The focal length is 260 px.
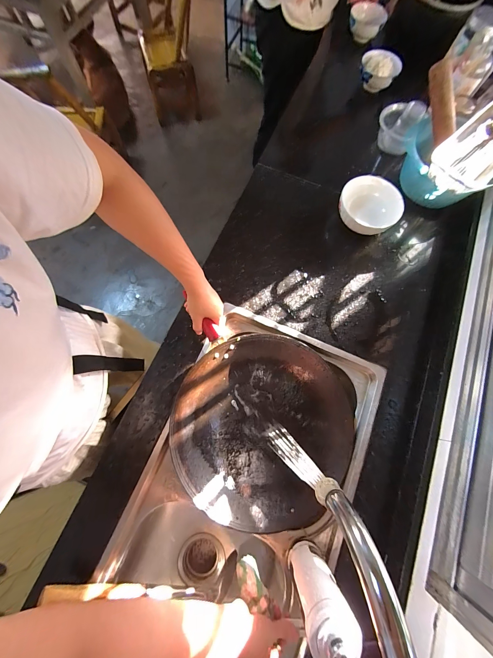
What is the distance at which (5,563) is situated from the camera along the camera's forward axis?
59.1 cm

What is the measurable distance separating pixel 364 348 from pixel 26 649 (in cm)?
63.1

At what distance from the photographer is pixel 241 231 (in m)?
0.659

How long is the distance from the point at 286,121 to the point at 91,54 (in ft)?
4.866

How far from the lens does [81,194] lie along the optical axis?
0.271m

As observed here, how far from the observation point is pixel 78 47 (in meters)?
1.617

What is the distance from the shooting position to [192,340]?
1.884ft

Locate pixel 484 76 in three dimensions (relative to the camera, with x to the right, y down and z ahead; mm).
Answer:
(622, -659, 675)

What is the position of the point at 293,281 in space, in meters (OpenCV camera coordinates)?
(0.112, -0.115, 0.620)

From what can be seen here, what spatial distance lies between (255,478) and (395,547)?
10.53 inches

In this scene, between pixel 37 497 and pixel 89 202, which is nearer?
pixel 89 202

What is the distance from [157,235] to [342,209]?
1.503 ft

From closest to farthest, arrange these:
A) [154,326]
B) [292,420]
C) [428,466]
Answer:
[428,466]
[292,420]
[154,326]

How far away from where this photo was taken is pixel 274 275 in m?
0.626

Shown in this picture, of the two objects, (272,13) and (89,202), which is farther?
(272,13)

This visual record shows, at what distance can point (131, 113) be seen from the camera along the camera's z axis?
1723 mm

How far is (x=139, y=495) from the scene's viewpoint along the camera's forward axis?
500mm

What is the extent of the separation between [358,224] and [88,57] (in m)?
2.175

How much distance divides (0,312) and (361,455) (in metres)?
0.602

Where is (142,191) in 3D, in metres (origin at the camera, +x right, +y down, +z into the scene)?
(-0.143, -0.190, 0.357)

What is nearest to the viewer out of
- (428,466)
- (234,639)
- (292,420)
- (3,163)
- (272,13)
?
(3,163)

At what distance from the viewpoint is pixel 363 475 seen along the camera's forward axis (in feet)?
1.745

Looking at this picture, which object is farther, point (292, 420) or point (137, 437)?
point (292, 420)
